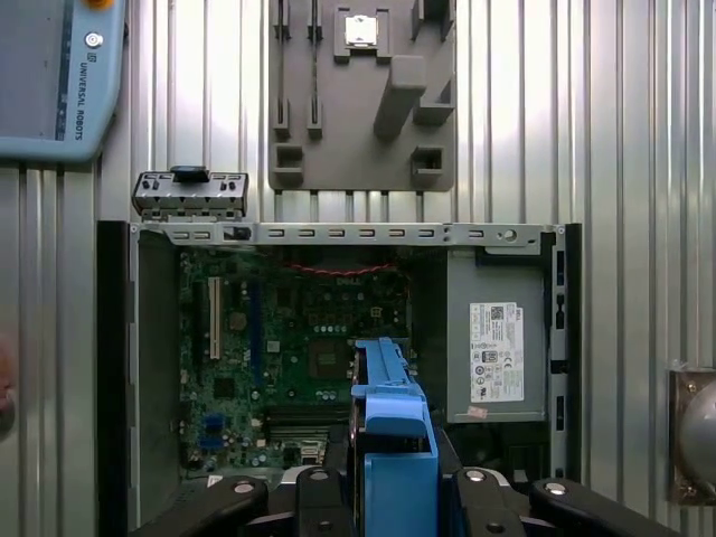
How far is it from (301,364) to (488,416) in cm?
21.0

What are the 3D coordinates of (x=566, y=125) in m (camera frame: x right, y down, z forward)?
(0.245, -0.174, 0.515)

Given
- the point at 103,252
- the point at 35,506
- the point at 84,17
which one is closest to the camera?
the point at 103,252

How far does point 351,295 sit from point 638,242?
0.35 meters

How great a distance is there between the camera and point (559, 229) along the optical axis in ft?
1.11

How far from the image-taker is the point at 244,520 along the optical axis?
99 mm

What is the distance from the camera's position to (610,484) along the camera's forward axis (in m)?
0.52

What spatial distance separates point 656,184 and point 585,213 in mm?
95

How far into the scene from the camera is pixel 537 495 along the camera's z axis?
10.4 cm

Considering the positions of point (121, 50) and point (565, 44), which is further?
point (565, 44)

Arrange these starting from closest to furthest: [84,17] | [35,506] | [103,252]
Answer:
[103,252], [84,17], [35,506]

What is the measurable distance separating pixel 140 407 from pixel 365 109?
369 millimetres

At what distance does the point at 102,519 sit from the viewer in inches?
12.40

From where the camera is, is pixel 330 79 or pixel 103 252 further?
pixel 330 79

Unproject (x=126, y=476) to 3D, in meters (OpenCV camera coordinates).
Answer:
(-0.168, 0.146, 0.318)

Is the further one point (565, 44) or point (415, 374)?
point (565, 44)

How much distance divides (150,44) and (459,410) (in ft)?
1.64

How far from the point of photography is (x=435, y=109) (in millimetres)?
462

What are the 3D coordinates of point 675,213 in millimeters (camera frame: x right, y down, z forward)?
(378, -73, 522)

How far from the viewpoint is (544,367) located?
347mm

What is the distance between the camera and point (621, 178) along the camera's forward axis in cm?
51.9

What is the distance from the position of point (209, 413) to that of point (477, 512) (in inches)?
17.00

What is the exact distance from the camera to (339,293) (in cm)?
47.9
